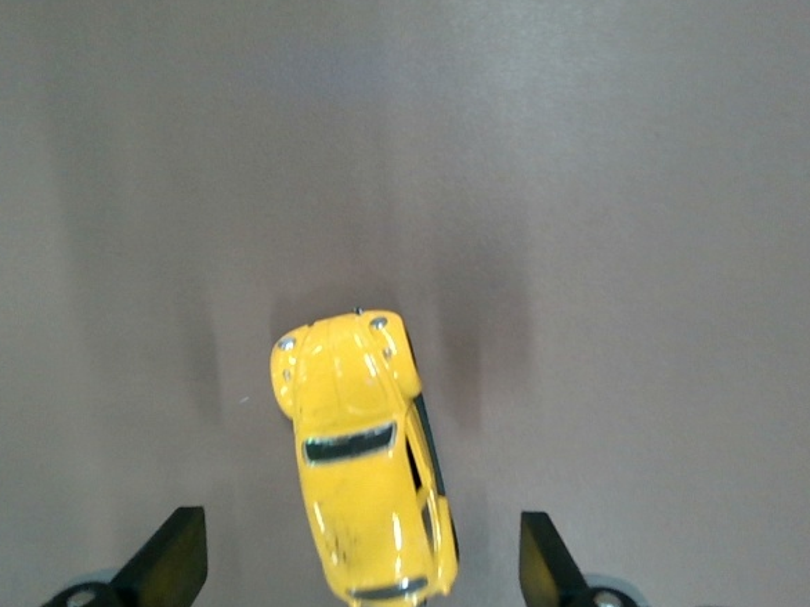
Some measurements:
**What's the fingertip-to-target distance if the target is the car at (362, 458)?**
19 millimeters.

